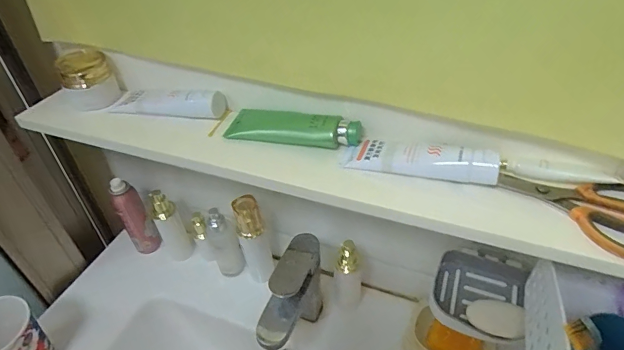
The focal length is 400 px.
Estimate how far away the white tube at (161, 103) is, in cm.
50.8
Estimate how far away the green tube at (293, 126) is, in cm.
45.4
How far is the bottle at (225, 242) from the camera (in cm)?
64.4
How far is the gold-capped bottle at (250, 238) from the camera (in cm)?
63.9
